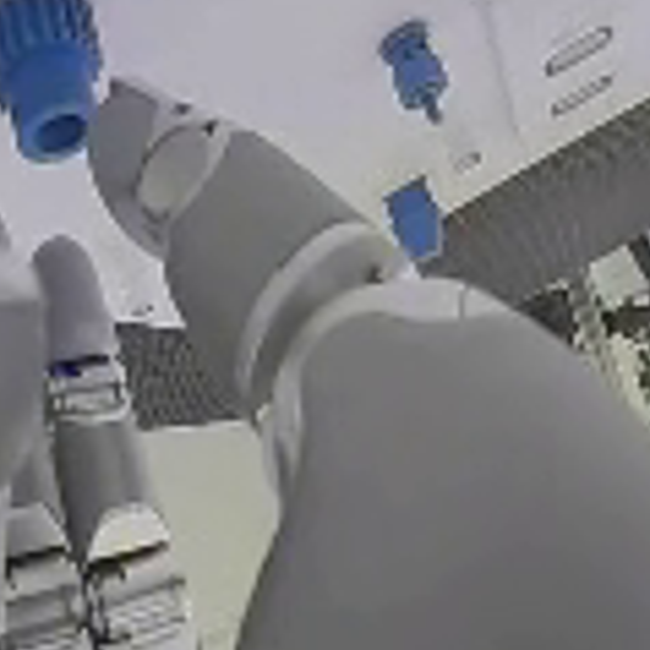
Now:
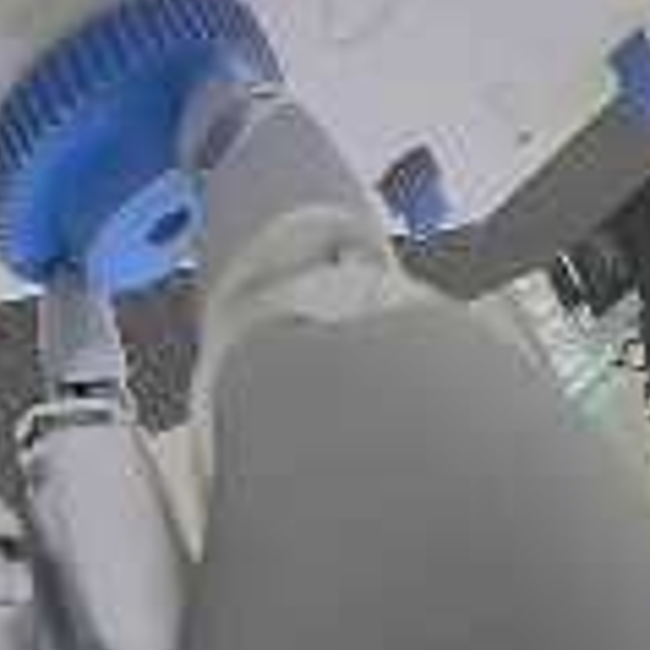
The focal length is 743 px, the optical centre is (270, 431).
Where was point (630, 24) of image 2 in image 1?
[410, 169]
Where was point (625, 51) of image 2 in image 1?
[401, 197]
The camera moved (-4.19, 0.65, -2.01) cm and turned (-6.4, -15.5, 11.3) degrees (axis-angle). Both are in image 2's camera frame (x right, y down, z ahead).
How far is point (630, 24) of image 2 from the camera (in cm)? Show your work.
In image 1: (410, 169)
Lens distortion: too large to triangulate
Depth ≈ 25.7 cm
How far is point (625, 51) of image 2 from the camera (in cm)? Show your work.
In image 1: (401, 197)
Lens distortion: too large to triangulate
Depth ≈ 26.9 cm
